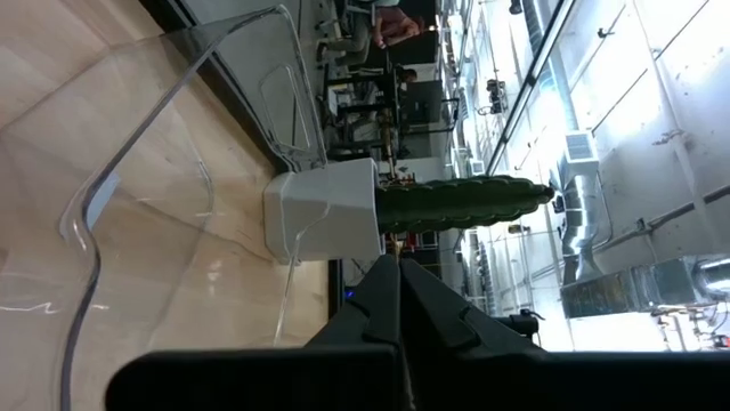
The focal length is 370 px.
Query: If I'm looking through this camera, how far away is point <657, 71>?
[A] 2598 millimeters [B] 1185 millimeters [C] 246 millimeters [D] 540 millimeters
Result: A
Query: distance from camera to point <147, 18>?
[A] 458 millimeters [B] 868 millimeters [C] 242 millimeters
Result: C
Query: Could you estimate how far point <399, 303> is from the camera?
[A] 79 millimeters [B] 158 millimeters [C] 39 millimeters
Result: A
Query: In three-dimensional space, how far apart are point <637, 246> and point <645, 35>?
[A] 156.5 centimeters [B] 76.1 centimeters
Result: A
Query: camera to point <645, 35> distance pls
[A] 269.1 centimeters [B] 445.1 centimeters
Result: A
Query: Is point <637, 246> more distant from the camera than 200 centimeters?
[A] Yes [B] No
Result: A
